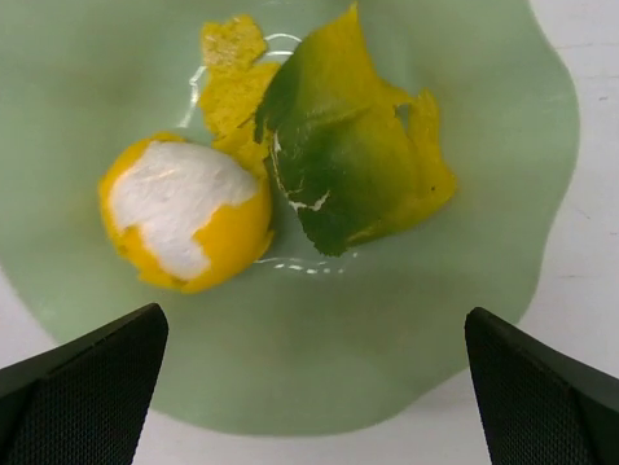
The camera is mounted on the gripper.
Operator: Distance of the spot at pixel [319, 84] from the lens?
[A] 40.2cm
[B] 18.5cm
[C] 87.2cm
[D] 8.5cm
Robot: B
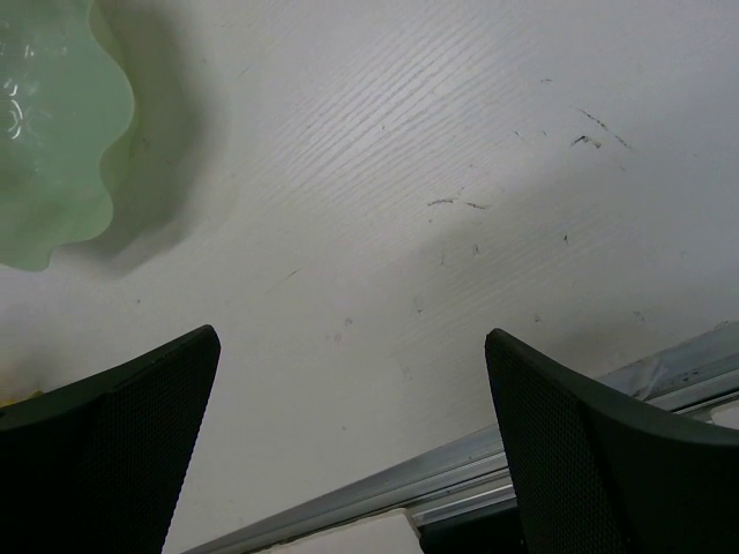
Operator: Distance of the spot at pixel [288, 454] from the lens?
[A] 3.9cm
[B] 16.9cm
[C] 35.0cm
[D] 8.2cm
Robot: C
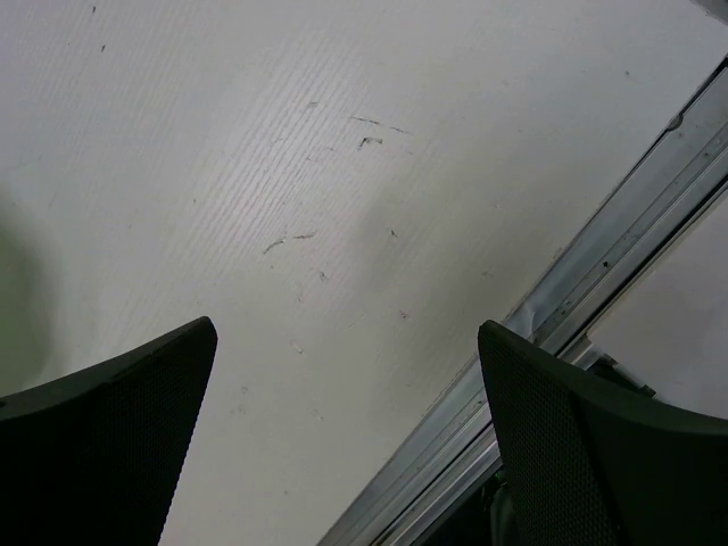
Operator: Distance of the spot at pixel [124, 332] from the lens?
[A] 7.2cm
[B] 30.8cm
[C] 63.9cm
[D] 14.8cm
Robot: B
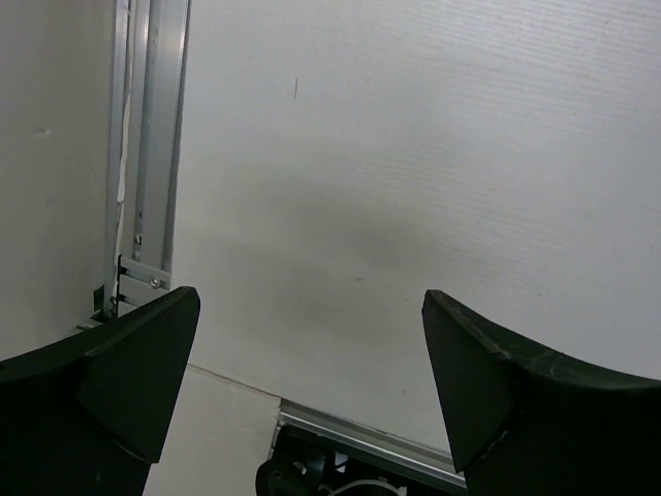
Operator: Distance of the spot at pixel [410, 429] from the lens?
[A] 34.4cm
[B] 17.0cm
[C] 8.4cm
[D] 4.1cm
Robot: A
